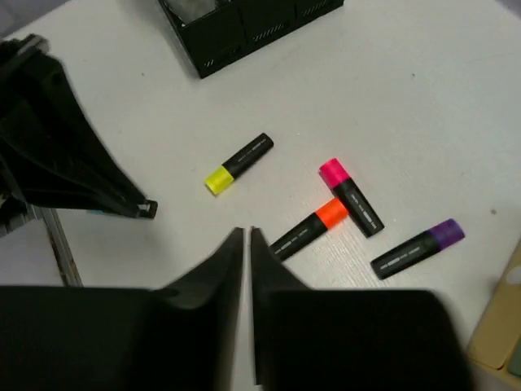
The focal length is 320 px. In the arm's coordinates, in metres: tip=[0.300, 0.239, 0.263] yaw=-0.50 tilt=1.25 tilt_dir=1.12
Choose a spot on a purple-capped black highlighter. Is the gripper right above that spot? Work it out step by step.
Purple-capped black highlighter: pixel (435, 239)
Where the gripper would land: (284, 286)
Error right in the image ≈ 0.171 m
Error up in the image ≈ 0.048 m
Image right, in the arm's axes = (cos(yaw), sin(yaw)) = (cos(-0.50), sin(-0.50)) = (0.878, -0.479)
Image up, in the arm's axes = (-sin(yaw), cos(yaw)) = (0.479, 0.878)
Move = error right × image right + error up × image up = 0.171 × (0.878, -0.479) + 0.048 × (0.479, 0.878) = (0.173, -0.040) m
Goal = tip + move = (0.300, 0.239) + (0.173, -0.040) = (0.473, 0.199) m
Length of the move = √(0.173² + (-0.040)²) = 0.178 m
Lined up (within 0.02 m)? 0.178 ≥ 0.02, so no
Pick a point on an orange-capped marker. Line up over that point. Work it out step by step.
Orange-capped marker: pixel (334, 212)
Where the gripper would land: (284, 286)
Error right in the image ≈ 0.062 m
Error up in the image ≈ 0.084 m
Image right, in the arm's axes = (cos(yaw), sin(yaw)) = (cos(-0.50), sin(-0.50)) = (0.878, -0.479)
Image up, in the arm's axes = (-sin(yaw), cos(yaw)) = (0.479, 0.878)
Move = error right × image right + error up × image up = 0.062 × (0.878, -0.479) + 0.084 × (0.479, 0.878) = (0.095, 0.044) m
Goal = tip + move = (0.300, 0.239) + (0.095, 0.044) = (0.395, 0.283) m
Length of the move = √(0.095² + 0.044²) = 0.105 m
Lined up to begin with (within 0.02 m)? 0.105 ≥ 0.02, so no
